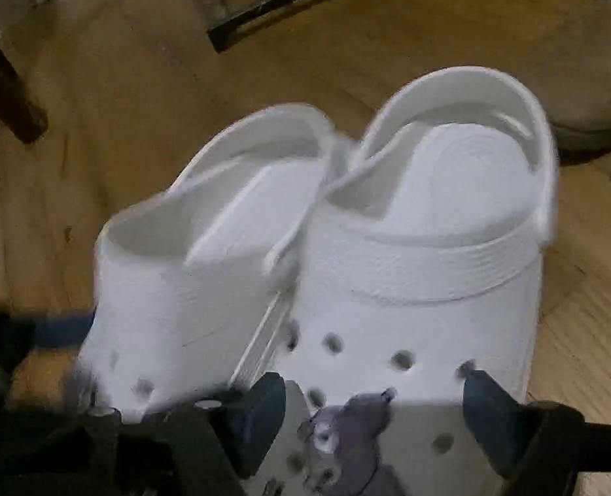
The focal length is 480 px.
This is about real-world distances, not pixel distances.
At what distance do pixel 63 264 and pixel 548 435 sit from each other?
1.308 feet

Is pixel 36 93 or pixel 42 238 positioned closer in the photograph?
pixel 42 238

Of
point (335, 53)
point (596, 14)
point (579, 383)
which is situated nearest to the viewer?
point (579, 383)

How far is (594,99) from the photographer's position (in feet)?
0.758

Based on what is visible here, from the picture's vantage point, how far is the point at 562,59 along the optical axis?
0.252 m

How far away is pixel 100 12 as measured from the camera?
30.65 inches

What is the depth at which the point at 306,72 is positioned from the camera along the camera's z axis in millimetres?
398

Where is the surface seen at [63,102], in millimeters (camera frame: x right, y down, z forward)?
(-332, -196, 583)

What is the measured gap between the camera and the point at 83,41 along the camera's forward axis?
0.713 metres

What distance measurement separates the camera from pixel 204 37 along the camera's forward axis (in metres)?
0.519

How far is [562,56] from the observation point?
0.830ft

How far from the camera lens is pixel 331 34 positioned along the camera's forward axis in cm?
42.3

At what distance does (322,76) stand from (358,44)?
50mm

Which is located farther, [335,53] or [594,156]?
[335,53]

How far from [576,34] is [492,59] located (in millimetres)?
81

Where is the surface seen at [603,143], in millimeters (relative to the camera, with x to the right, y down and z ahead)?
(171, -63, 241)

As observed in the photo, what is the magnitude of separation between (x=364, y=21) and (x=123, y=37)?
0.400 m

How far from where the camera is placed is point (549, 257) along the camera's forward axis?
0.231 metres

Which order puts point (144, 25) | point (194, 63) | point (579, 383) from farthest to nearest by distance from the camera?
point (144, 25) → point (194, 63) → point (579, 383)

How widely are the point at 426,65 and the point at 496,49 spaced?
5.8cm

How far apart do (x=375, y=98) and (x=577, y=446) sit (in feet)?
1.034

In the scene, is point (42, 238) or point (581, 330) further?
point (42, 238)

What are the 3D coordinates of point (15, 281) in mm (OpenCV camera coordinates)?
(-277, 29, 402)
